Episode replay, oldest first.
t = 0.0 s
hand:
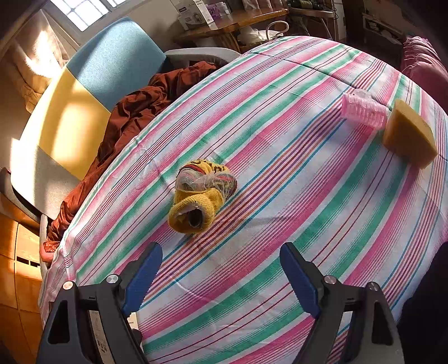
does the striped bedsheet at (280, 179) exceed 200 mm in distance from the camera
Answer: Nope
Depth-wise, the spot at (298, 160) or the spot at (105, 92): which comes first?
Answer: spot at (298, 160)
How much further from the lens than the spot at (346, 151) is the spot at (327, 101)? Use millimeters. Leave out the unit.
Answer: 32
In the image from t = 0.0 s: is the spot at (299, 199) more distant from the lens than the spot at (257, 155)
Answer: Nope
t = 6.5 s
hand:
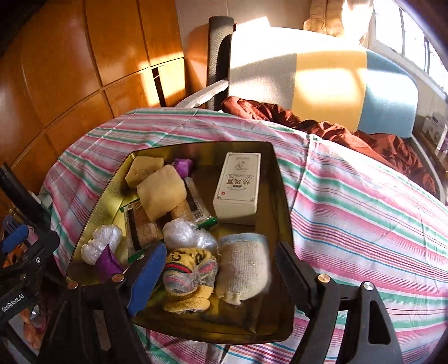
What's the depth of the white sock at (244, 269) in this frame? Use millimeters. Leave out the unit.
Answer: 150
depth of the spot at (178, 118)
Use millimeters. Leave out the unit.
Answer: 486
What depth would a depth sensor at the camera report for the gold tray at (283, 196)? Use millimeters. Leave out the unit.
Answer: 200
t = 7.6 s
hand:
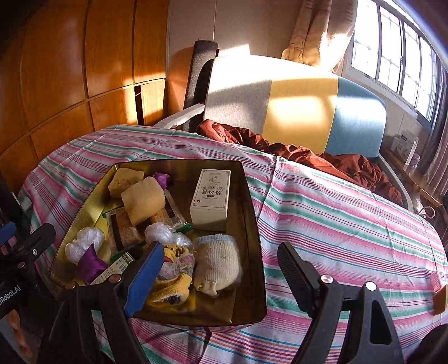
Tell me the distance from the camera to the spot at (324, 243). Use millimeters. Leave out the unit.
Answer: 251
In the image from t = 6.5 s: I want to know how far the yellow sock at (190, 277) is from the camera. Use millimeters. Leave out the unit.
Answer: 134
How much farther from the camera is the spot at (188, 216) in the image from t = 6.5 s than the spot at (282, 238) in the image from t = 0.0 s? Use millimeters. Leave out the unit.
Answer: 81
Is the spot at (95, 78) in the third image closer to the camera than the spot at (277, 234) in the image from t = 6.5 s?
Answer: Nope
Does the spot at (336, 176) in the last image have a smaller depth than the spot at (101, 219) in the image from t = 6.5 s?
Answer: Nope
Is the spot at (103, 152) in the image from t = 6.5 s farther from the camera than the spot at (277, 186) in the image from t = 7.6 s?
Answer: Yep
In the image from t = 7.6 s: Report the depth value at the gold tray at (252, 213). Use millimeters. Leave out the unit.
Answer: 233
